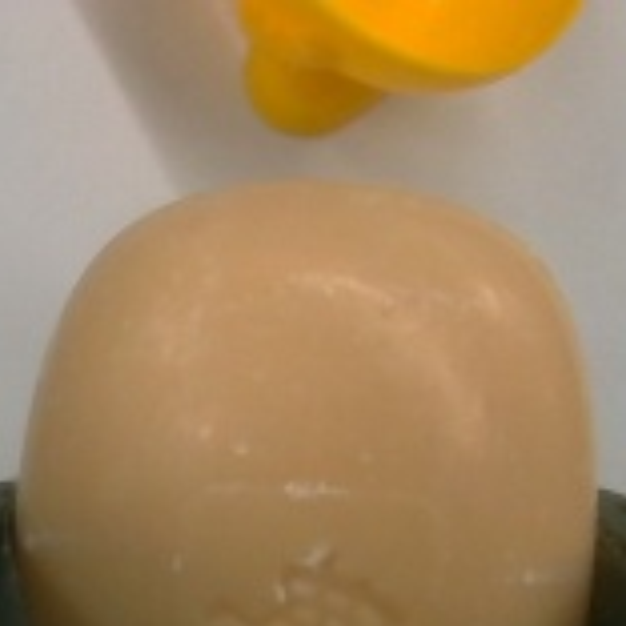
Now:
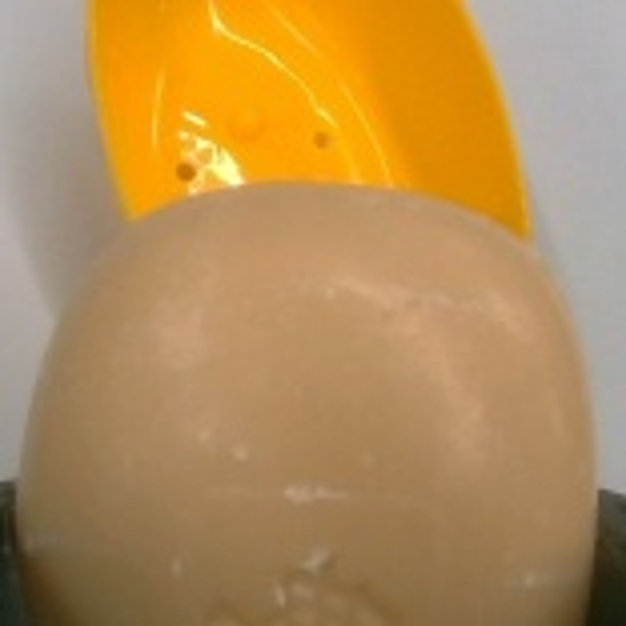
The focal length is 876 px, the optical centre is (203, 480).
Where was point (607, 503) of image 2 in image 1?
on the gripper
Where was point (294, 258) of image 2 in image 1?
moved
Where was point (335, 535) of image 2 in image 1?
moved
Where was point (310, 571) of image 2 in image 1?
moved
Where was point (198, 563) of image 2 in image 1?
moved
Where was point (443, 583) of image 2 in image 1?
moved
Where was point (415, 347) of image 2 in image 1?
moved
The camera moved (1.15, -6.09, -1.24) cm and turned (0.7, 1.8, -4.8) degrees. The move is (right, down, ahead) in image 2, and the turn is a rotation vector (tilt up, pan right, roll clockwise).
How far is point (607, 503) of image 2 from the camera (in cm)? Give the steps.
Same point in image 1: it moves with the camera, so can't triangulate
Depth by eye: about 9.3 cm
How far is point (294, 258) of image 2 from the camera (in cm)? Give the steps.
Same point in image 1: it moved, so can't triangulate
Depth by eye: about 7.8 cm
